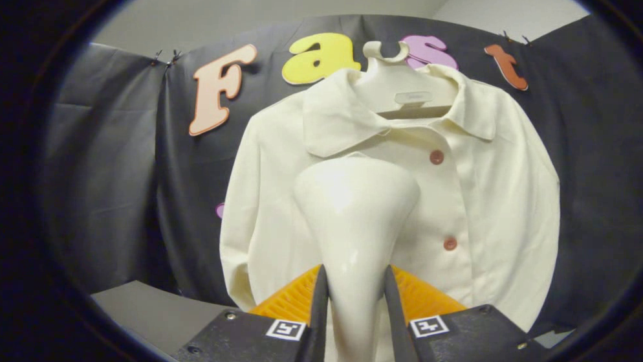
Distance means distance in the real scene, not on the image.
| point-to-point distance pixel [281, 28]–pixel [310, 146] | 74.4 centimeters |
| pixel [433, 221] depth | 16.9 centimeters |
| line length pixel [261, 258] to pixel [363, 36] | 75.6 centimeters |
